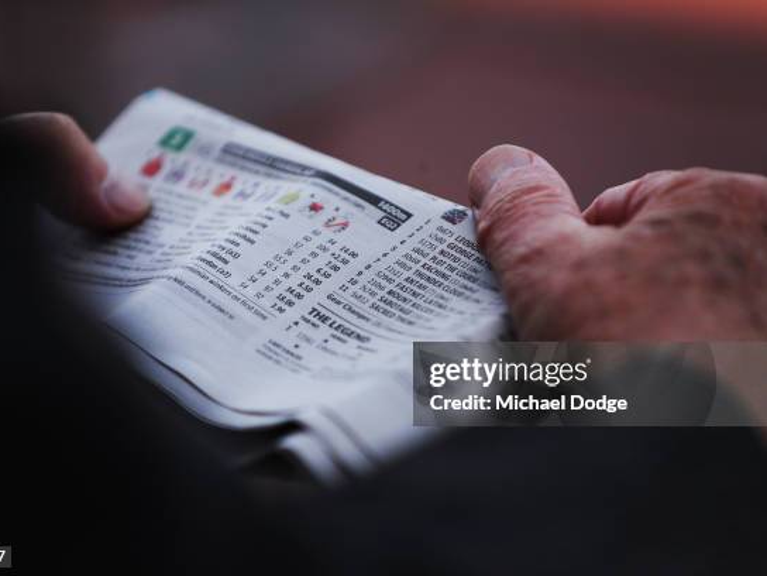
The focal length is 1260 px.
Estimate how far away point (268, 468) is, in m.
0.405
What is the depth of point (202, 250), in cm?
49.0
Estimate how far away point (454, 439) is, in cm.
39.2
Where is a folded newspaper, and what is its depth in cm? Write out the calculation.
Pixel: (278, 284)
Edges: (100, 148), (489, 339)
Apparent span = √((489 − 100)² + (339 − 148)²) = 433 px
Real span ≈ 16.0 cm
Distance = focal length × real span ÷ apparent span = 1260 × 16.0 ÷ 433 = 46.6 cm
